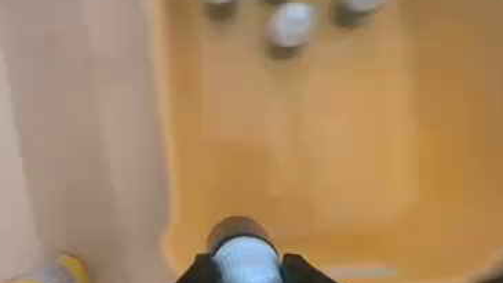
<question>Image question: is the yellow bin at pixel column 356, row 142 up or down from the round white cap at pixel column 291, row 22?</question>
<answer>down</answer>
<question>Is the round white cap at pixel column 291, row 22 narrow enough to fit between fingers with a 8.8 mm opening? Write 1 for yes and 0 for no.</question>
<answer>0</answer>
<question>Centring the yellow bin at pixel column 356, row 142 horizontally in the frame: does it need to travel right or left?</question>
<answer>left</answer>
